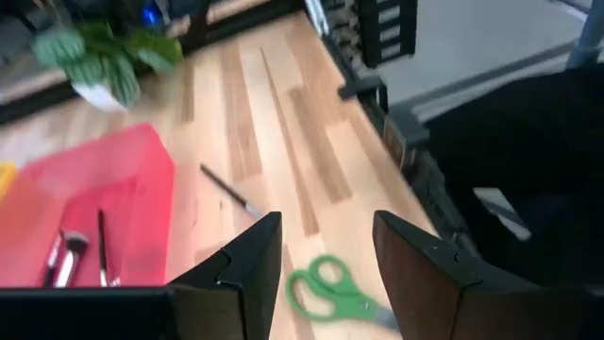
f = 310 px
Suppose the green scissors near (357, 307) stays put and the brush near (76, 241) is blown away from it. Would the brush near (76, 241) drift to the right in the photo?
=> No
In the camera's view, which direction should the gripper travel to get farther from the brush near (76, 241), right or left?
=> Right
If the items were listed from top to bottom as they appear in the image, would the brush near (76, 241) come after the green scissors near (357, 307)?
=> No
